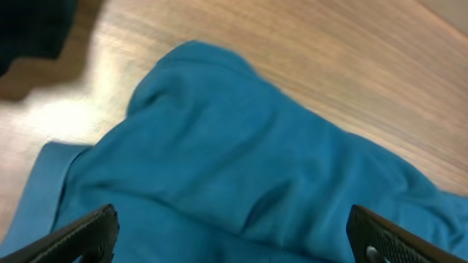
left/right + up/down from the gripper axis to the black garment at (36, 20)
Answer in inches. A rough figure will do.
6 inches left / 3 inches up
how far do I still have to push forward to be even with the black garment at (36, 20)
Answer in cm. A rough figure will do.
15 centimetres
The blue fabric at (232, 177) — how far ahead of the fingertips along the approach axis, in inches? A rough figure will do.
6 inches
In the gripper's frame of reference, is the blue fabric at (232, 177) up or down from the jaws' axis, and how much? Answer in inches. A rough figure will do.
4 inches down
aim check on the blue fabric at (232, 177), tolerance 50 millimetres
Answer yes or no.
no
